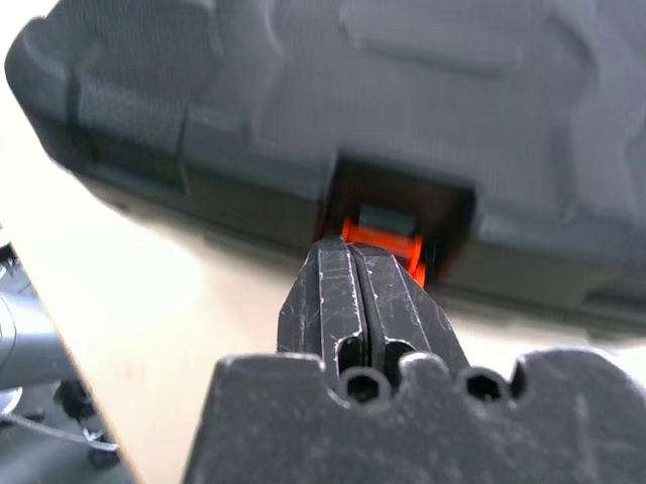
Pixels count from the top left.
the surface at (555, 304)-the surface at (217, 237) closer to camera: the surface at (555, 304)
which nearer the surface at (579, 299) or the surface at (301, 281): the surface at (301, 281)
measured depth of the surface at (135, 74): 110mm
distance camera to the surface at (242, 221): 120mm
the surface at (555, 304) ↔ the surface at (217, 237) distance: 110mm
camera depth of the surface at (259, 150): 101mm
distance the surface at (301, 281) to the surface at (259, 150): 41mm
